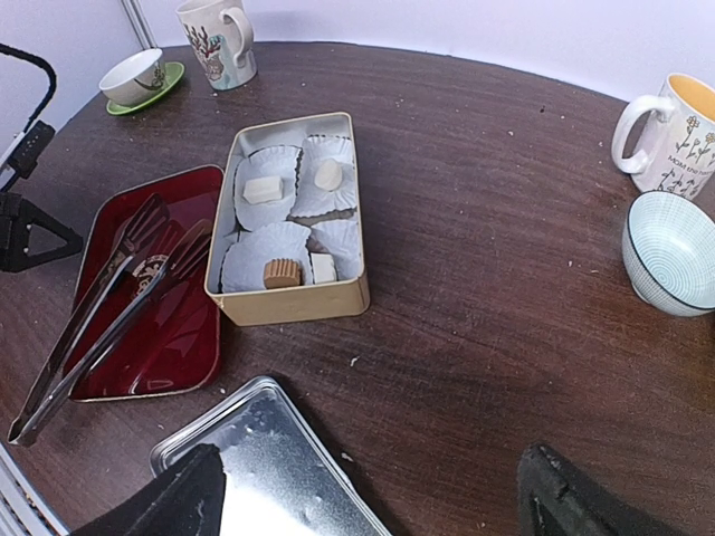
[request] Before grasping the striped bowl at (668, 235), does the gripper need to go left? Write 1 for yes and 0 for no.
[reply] 0
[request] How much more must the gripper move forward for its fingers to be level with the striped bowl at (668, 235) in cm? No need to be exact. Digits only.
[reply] 19
